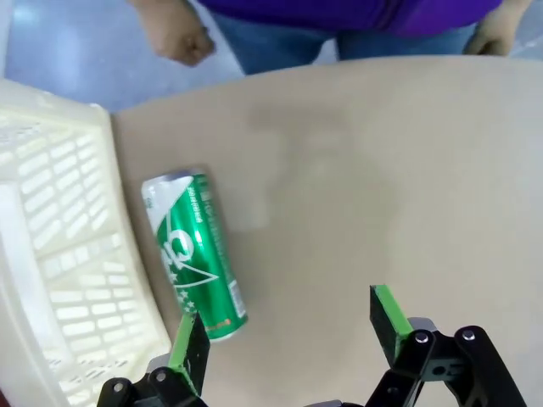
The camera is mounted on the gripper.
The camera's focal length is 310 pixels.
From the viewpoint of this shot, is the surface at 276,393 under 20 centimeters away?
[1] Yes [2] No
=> [2]
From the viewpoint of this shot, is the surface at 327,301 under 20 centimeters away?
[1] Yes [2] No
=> [2]
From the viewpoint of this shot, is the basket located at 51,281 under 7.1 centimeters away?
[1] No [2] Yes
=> [1]
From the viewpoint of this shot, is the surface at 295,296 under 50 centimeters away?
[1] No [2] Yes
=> [2]
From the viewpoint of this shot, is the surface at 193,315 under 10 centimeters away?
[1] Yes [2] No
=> [2]
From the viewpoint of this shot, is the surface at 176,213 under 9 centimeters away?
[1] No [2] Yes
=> [1]
